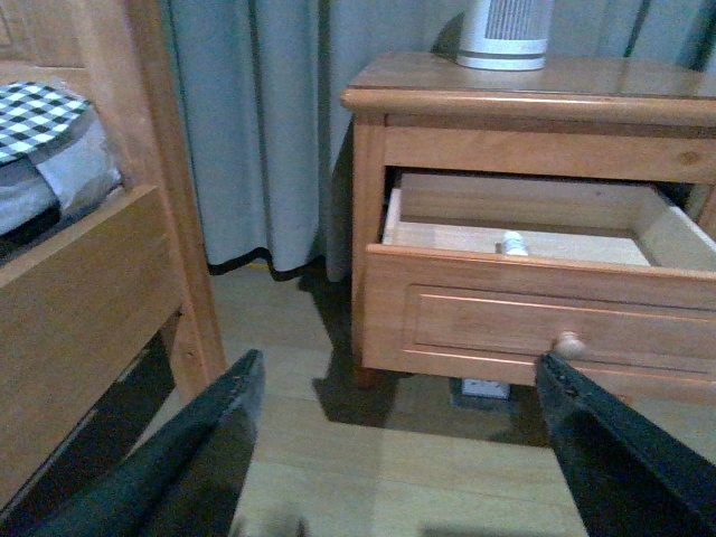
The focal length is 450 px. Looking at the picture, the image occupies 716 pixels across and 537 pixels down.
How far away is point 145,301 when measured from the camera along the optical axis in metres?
0.47

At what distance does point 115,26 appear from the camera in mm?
380

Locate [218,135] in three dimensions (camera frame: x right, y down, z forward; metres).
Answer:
(-0.279, -0.279, 0.894)

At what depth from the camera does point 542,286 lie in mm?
379

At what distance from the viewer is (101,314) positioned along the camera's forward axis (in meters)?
0.40

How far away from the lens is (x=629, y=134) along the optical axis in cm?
47.3

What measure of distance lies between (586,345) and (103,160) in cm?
48.2

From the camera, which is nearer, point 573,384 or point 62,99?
point 573,384

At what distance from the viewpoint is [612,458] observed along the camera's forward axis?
73mm

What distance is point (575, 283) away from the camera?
372 mm

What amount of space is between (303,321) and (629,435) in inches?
34.51

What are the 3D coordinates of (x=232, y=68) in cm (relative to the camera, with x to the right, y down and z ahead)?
(-24.1, -39.5, 85.1)

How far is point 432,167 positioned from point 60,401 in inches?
17.14

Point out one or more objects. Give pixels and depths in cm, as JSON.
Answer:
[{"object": "drawer", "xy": [537, 324], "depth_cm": 40.0}]

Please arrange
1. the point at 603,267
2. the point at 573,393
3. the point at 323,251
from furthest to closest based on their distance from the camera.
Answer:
the point at 323,251
the point at 603,267
the point at 573,393

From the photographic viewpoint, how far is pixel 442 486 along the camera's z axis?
2.039ft

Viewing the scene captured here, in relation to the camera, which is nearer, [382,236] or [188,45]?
[382,236]

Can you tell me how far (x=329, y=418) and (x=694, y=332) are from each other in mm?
512
